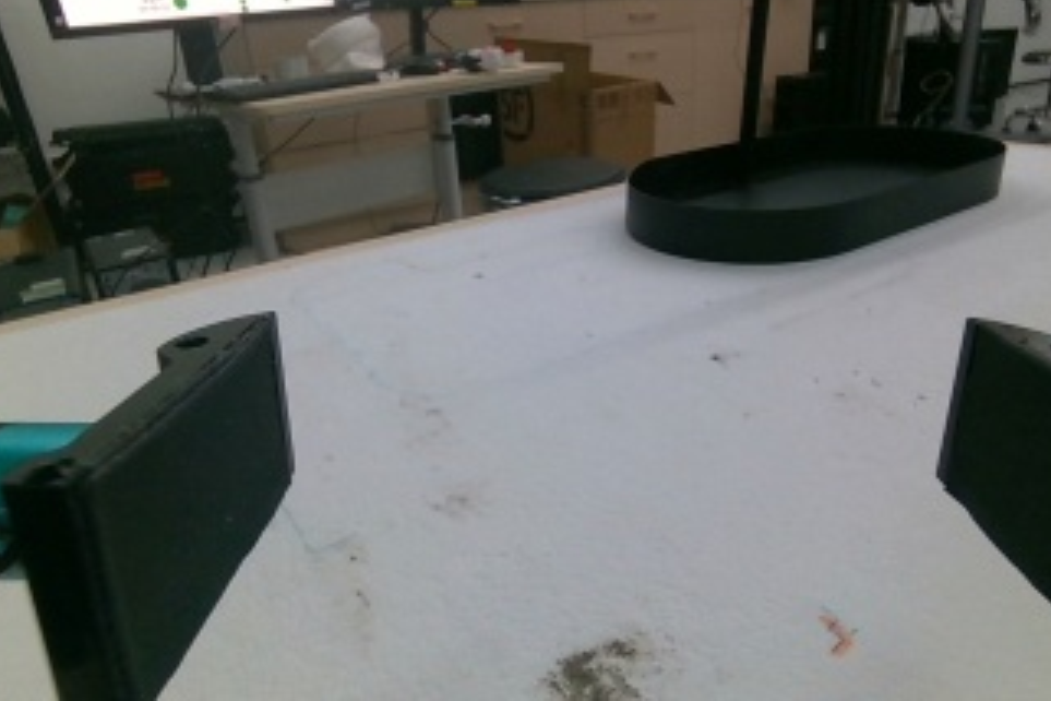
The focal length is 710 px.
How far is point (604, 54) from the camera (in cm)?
254.2
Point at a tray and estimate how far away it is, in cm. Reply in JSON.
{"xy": [767, 227], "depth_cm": 38.7}
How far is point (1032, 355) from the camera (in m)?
0.081
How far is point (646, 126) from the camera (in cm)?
217.0
